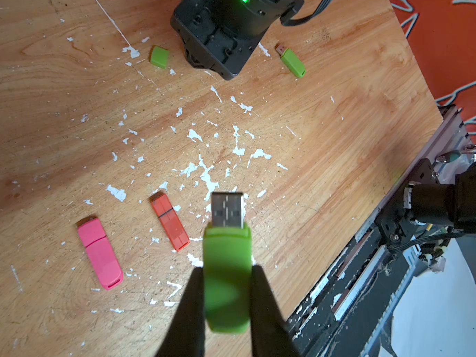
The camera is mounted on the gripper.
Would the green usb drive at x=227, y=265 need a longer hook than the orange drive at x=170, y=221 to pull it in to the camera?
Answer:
No
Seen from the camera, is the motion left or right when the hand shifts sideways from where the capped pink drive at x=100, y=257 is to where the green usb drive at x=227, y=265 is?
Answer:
Right
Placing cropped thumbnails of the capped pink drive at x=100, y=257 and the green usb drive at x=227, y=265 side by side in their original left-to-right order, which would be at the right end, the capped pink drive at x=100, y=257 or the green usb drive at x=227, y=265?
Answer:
The green usb drive
